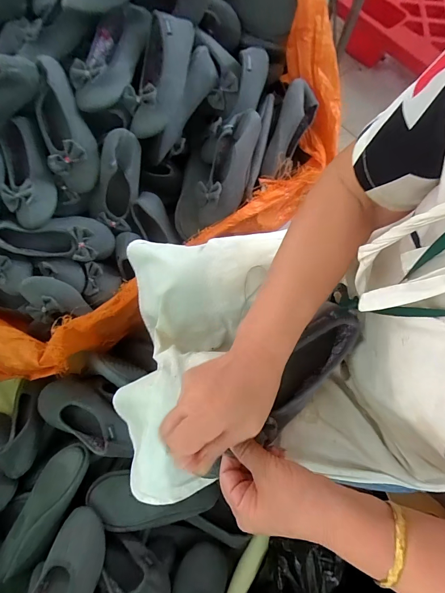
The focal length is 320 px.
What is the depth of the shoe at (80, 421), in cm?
63.8
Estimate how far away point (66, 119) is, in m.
0.602
